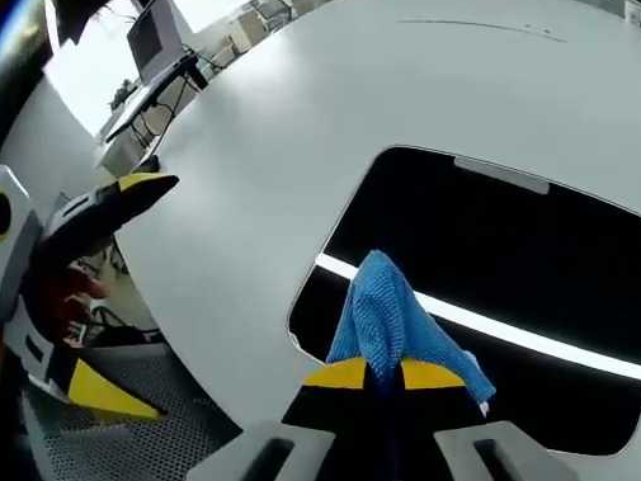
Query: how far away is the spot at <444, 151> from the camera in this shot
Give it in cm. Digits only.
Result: 17.2
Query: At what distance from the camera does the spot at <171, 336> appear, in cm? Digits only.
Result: 20.6
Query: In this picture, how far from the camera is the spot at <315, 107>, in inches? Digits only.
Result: 10.7
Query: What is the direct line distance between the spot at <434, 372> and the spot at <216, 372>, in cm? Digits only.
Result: 15.6
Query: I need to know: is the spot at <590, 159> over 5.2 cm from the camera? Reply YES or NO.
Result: YES
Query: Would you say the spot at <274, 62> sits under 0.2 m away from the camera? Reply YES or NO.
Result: NO
